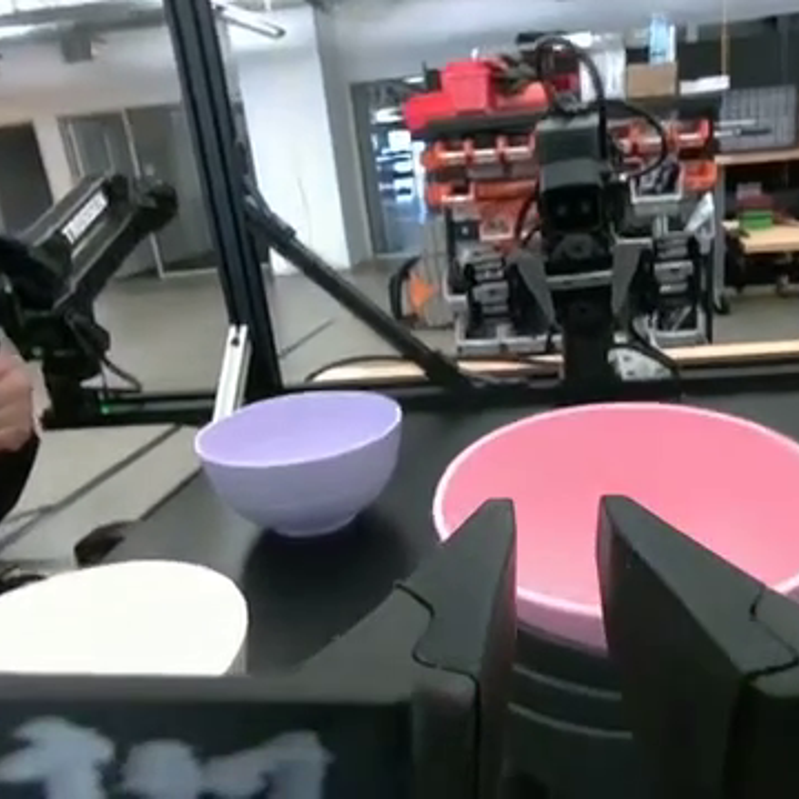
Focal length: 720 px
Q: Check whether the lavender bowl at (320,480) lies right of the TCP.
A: No.
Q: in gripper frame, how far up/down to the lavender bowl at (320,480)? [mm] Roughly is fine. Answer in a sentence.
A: It's 154 mm down.
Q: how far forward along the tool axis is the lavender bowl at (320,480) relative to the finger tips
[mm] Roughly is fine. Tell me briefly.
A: Approx. 325 mm.
